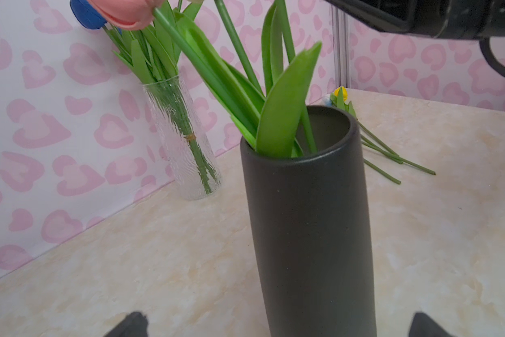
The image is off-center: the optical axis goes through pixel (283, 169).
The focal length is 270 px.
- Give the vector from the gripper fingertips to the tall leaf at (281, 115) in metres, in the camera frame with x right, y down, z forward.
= 0.004, -0.075, 0.033
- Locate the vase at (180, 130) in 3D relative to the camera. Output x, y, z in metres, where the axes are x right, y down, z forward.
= -0.156, -0.064, 0.454
